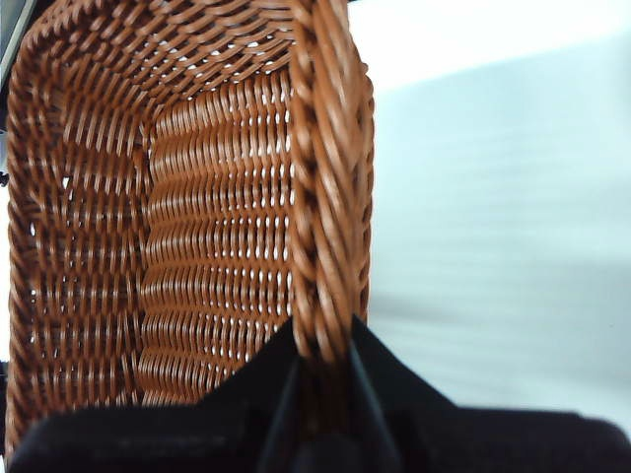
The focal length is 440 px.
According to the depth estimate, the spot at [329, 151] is 11 centimetres from the camera.
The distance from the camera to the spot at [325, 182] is 11 centimetres.
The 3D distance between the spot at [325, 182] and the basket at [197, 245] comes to 14 centimetres.
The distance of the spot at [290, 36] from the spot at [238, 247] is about 10 centimetres.
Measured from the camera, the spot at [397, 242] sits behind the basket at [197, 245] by 10 centimetres.
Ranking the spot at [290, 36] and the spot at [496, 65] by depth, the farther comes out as the spot at [496, 65].
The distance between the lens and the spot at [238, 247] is 21 centimetres.
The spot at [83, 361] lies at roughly 23 centimetres from the camera.
